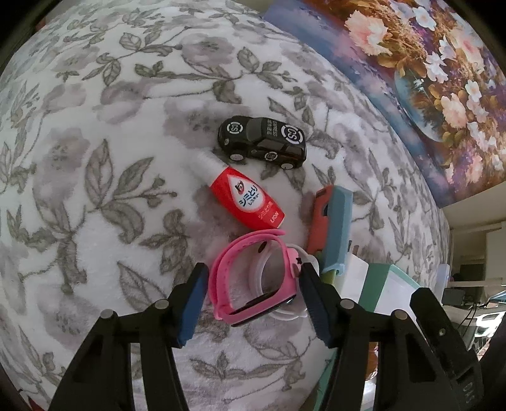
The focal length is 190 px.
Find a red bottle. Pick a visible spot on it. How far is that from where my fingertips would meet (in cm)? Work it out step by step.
Where the fingertips would meet: pixel (251, 267), depth ≈ 13.1 cm
Red bottle: pixel (247, 199), depth ≈ 12.4 cm
Ahead = object depth - fingertip depth = 12.4 - 13.1 = -0.7 cm
Right of the fingertips ≈ -0.3 cm
Down from the fingertips ≈ -4.6 cm
Total distance = √(ahead² + right² + down²) = √((-0.7)² + (-0.3)² + (-4.6)²) = 4.7 cm
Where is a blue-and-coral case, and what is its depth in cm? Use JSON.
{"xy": [332, 228], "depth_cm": 12.6}
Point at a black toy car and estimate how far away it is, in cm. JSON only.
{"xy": [262, 145], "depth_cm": 13.4}
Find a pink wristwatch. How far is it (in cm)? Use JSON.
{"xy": [253, 278], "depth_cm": 12.5}
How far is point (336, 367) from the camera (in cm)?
4.5
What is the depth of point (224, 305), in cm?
11.1
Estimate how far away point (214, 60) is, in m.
0.150
